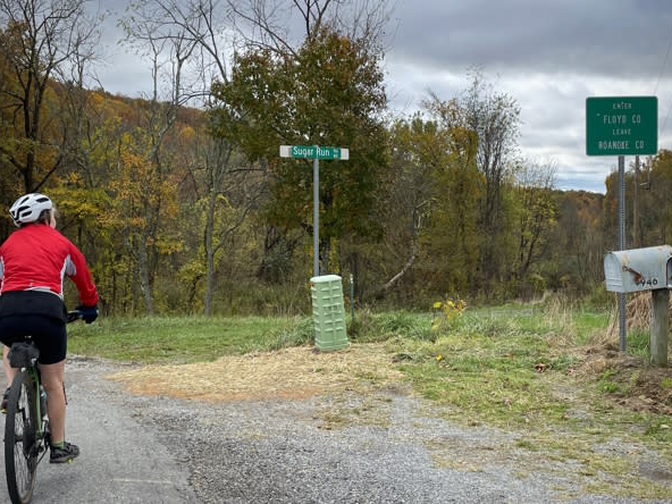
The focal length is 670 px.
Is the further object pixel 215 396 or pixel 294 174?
pixel 294 174

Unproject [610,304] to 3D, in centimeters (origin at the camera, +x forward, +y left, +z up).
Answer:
(1518, -621, -120)

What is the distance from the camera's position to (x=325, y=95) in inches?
963

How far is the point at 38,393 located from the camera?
14.4ft

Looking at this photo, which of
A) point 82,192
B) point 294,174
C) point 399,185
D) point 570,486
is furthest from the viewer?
point 399,185

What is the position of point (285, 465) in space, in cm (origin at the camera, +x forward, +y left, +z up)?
(482, 36, -154)

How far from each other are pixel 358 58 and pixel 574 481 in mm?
22771

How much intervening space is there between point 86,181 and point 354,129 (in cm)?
1508

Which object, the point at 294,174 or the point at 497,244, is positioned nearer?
the point at 294,174

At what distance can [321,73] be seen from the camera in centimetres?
2461

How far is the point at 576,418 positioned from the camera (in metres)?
6.05

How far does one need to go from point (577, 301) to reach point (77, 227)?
2575cm

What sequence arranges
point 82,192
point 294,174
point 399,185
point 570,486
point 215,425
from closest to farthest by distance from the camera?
1. point 570,486
2. point 215,425
3. point 294,174
4. point 82,192
5. point 399,185

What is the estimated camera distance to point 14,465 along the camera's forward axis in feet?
12.4

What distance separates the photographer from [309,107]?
24.1 m

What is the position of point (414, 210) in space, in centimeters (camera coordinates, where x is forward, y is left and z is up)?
(3426, -404, 212)

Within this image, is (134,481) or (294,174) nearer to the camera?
(134,481)

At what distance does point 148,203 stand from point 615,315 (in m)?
25.9

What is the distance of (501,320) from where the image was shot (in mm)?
11158

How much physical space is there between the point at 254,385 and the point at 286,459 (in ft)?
10.1

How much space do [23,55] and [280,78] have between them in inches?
442

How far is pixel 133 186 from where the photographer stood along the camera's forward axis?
102 feet

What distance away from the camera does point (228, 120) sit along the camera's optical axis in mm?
26423
